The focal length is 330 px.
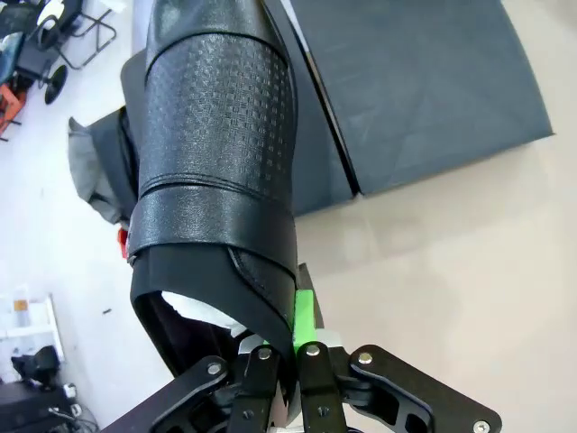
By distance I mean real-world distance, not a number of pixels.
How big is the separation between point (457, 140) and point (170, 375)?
5.496ft

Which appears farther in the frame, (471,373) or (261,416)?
(471,373)

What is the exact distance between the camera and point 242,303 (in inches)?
3.98

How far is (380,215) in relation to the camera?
354 mm

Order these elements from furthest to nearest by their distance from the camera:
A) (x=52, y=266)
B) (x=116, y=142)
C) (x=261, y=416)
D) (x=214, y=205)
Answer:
1. (x=52, y=266)
2. (x=116, y=142)
3. (x=214, y=205)
4. (x=261, y=416)

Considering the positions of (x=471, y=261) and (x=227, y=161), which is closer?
(x=227, y=161)

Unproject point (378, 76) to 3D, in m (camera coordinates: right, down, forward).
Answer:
(0.084, -0.137, 0.280)

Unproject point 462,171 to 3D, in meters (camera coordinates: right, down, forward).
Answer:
(0.192, -0.055, 0.328)

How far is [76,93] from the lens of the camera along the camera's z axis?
1971 mm

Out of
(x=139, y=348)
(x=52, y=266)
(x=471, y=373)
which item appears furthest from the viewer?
(x=52, y=266)

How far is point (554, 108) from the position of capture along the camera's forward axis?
28.9 cm

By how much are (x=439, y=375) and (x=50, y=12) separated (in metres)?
2.640

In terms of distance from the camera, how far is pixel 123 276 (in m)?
1.630

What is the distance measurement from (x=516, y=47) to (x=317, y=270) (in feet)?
1.079

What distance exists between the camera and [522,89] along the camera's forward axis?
245 mm

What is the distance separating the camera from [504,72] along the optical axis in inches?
9.72

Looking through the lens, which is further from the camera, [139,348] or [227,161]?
[139,348]

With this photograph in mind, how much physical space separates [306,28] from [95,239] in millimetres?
1899

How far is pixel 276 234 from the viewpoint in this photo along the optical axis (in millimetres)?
115

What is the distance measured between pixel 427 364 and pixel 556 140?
307mm

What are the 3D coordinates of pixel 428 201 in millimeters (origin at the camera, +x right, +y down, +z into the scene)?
(153, -22, 338)

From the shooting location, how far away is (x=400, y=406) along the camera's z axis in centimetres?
8.2

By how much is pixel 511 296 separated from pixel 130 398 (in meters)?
1.994
